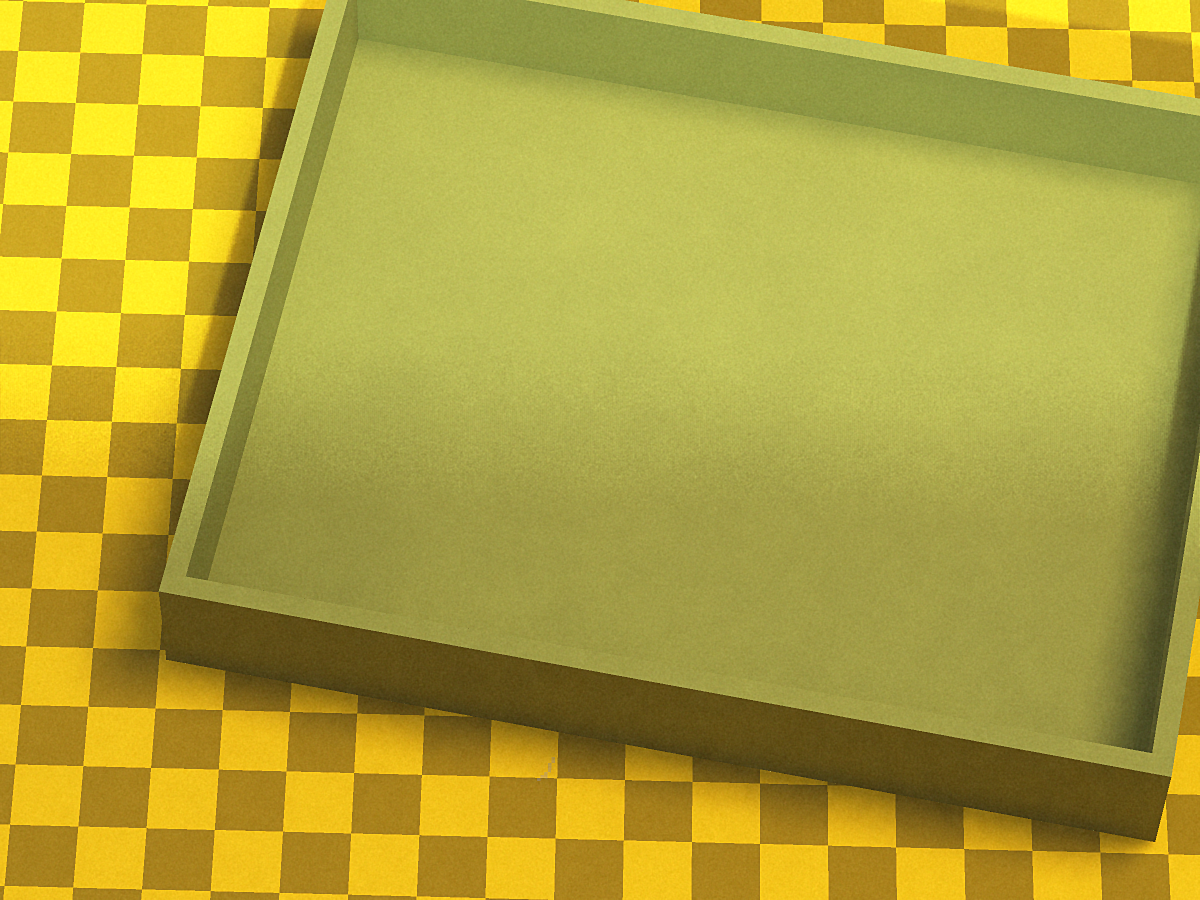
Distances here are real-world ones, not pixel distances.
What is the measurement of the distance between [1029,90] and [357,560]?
0.533 ft

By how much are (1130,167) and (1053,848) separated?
15.1cm

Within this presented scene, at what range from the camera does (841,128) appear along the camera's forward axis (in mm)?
991

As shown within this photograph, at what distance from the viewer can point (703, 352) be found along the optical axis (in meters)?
0.963

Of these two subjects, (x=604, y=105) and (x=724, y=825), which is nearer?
(x=724, y=825)

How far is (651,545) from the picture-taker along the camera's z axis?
940 mm

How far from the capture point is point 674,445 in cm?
95.1

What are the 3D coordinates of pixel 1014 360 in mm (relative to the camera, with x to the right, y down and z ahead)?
(80, -17, 963)

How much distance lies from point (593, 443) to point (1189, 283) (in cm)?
12.3

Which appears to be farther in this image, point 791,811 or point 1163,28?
point 1163,28

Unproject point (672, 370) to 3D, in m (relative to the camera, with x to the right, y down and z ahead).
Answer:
(0.014, -0.015, 0.960)

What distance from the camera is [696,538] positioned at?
37.03 inches

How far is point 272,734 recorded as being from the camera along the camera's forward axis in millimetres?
920

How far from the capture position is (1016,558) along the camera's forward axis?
94.0cm

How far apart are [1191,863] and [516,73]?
0.215m

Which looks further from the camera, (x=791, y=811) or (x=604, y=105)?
(x=604, y=105)

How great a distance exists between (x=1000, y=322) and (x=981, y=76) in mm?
48

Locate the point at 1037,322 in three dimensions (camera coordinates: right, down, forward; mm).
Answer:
(85, -25, 968)

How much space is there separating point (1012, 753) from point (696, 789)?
2.40 inches

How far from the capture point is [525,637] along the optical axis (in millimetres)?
928

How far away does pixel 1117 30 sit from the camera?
1.009 m
